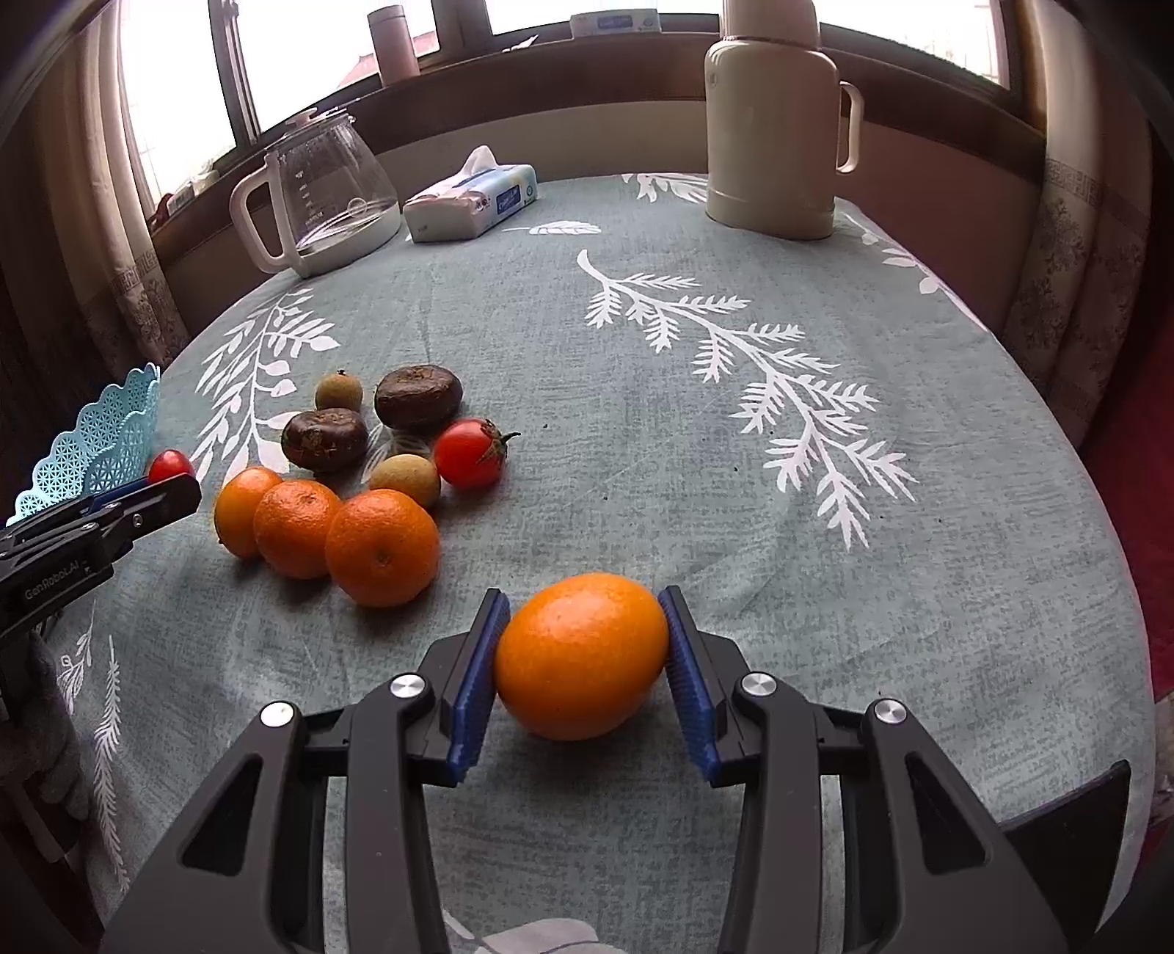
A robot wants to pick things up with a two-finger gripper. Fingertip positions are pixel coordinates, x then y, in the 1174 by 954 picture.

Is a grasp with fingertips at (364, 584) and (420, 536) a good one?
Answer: No

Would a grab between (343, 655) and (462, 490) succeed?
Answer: Yes

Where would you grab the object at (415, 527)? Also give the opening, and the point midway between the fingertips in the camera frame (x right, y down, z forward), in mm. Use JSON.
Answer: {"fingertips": [[341, 622], [448, 506]], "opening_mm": 58, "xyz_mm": [-66, 28, 148]}

